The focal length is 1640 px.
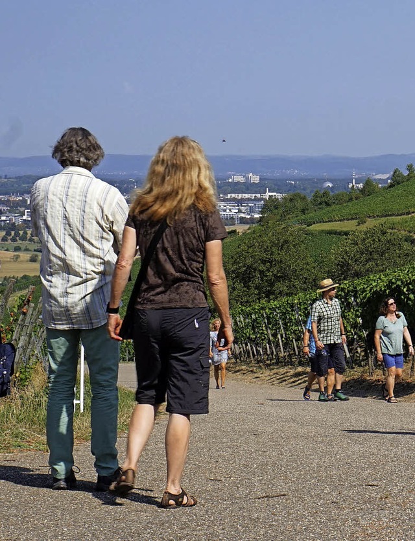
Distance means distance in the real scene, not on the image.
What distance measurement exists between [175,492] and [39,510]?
748 mm

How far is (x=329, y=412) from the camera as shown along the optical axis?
74.1 feet

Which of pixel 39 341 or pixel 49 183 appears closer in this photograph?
pixel 49 183

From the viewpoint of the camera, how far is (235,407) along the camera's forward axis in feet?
80.0

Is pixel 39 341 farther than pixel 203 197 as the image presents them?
Yes

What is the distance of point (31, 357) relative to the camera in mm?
23274

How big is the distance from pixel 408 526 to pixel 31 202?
3.53m

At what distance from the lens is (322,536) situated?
7.98 m

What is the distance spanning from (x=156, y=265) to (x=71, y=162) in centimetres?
143

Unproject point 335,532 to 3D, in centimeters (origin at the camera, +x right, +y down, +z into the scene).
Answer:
(63, 129, 811)

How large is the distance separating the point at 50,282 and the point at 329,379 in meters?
17.6

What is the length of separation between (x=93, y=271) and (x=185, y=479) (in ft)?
5.39

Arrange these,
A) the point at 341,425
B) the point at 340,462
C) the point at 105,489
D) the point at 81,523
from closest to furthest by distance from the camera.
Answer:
the point at 81,523, the point at 105,489, the point at 340,462, the point at 341,425

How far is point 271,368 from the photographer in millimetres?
55994

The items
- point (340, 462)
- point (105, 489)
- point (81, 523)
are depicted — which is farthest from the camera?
point (340, 462)

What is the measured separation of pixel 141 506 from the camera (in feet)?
29.9

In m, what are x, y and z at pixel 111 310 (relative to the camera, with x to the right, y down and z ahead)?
(-0.57, 0.23, 9.70)

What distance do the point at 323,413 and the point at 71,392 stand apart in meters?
12.1

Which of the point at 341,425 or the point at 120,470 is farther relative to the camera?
the point at 341,425

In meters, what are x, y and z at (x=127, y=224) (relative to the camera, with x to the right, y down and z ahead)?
(-0.46, -0.27, 9.51)

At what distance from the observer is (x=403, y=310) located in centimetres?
3575

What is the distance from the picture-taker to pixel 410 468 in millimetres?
11745

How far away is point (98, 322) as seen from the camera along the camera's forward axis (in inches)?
396
